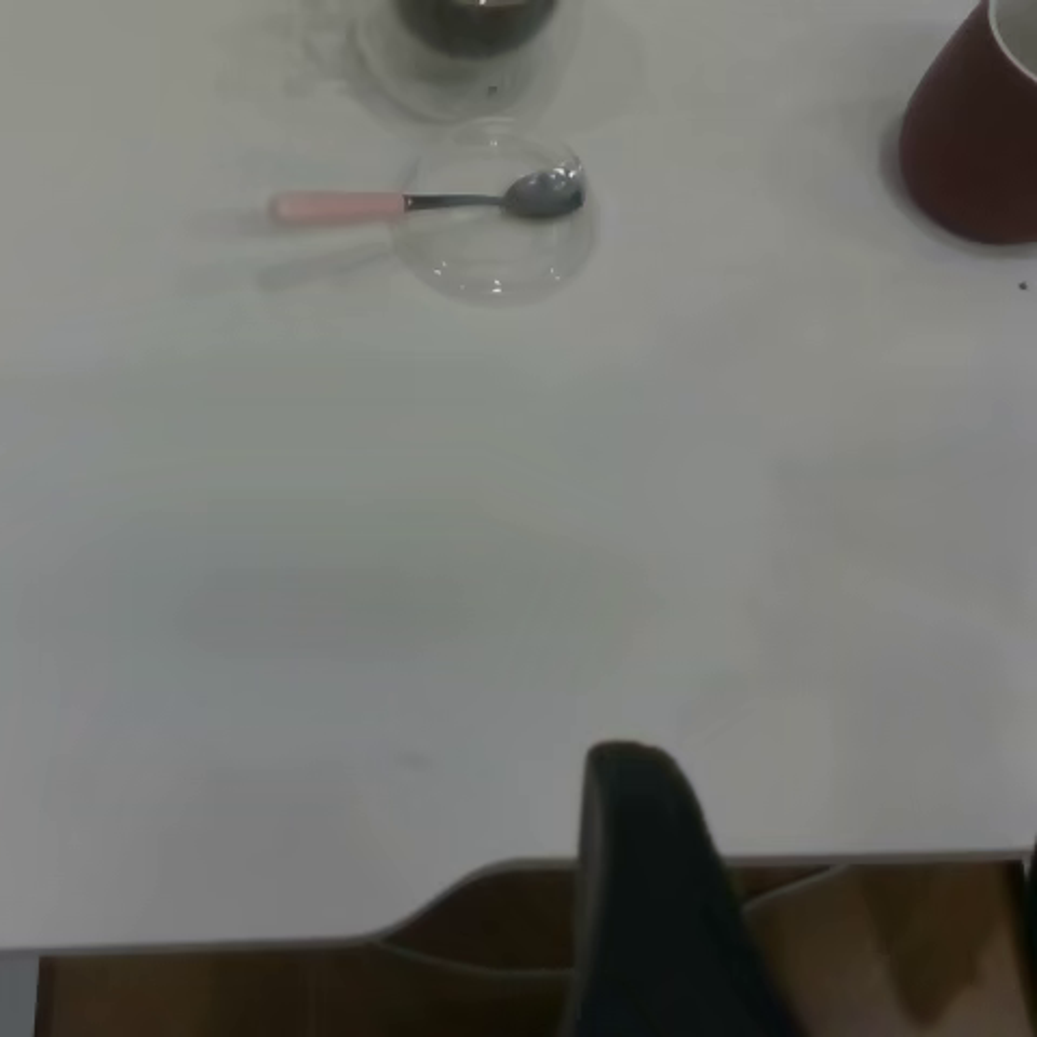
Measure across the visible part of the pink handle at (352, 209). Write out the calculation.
Actual size ≈ 5.8 cm
Opposite edges: (271, 209), (405, 209)
Size in pixels = 405 - 271 = 134 px
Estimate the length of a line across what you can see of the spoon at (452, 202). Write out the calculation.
Actual size ≈ 13.4 cm
Opposite edges: (278, 219), (583, 190)
Size in pixels = √((583 - 278)² + (219 - 190)²) = 306 px
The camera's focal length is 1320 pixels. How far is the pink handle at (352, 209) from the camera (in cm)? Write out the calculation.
Depth = focal length · actual size / size in pixels = 1320 · 5.8 / 134 = 57.1 cm
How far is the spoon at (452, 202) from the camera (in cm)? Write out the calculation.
Depth = focal length · actual size / size in pixels = 1320 · 13.4 / 306 = 57.8 cm
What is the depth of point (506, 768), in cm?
47.9
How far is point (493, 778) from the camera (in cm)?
47.8
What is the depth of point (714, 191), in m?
0.590
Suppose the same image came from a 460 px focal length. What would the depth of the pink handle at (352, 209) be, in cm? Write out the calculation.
Depth = focal length · actual size / size in pixels = 460 · 5.8 / 134 = 19.9 cm
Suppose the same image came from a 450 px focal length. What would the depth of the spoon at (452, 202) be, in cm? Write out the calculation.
Depth = focal length · actual size / size in pixels = 450 · 13.4 / 306 = 19.7 cm
